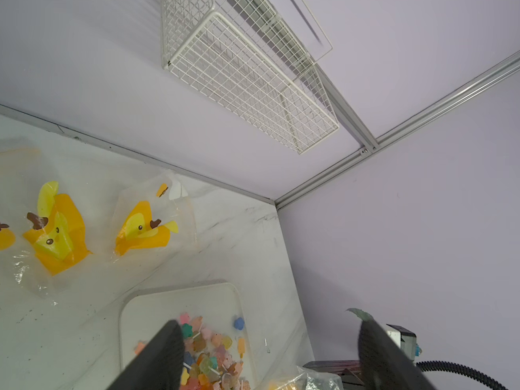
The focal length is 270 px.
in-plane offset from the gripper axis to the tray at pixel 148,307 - left: 21.8cm; down: 29.4cm
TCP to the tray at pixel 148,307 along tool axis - 25.5cm
